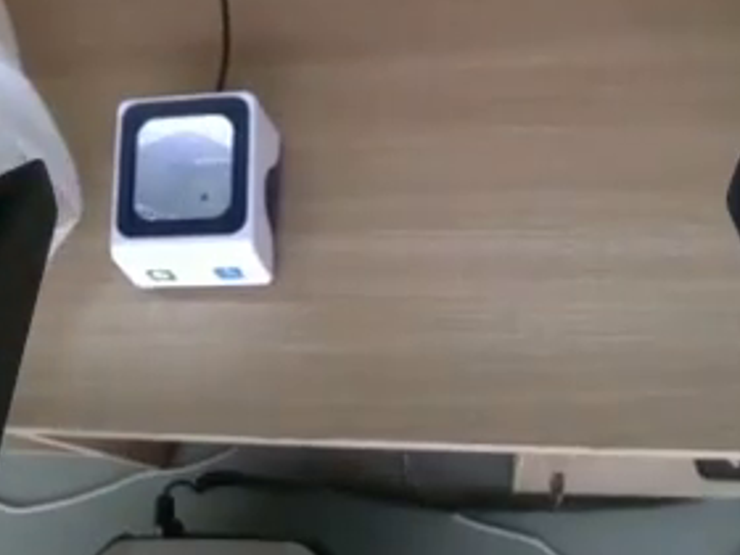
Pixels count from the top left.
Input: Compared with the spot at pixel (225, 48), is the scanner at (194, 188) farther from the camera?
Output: no
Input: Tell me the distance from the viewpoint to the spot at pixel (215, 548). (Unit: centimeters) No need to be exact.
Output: approx. 110 cm
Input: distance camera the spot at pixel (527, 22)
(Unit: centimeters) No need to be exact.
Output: approx. 60 cm
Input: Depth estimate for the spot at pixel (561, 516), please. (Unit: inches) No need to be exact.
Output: approx. 48 in
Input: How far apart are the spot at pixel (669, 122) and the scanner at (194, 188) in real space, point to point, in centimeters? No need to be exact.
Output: approx. 31 cm
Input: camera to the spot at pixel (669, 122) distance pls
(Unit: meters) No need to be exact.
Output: approx. 0.57 m
